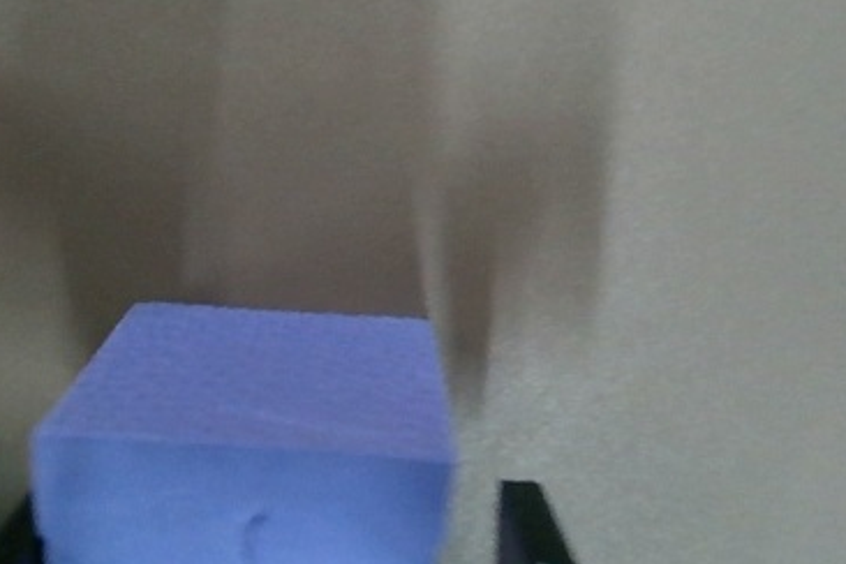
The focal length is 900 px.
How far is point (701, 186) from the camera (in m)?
0.172
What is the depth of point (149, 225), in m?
0.181
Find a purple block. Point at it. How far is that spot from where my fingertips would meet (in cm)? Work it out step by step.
Where the fingertips would meet: at (288, 547), depth ≈ 16.4 cm
Purple block: at (241, 465), depth ≈ 12.6 cm
Ahead = object depth − fingertip depth = 12.6 − 16.4 = -3.8 cm
Right of the fingertips ≈ -0.4 cm
Down from the fingertips ≈ -2.6 cm
Straight-line distance = √(ahead² + right² + down²) = √((-3.8)² + (-0.4)² + (-2.6)²) = 4.6 cm
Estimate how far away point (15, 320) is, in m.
0.187
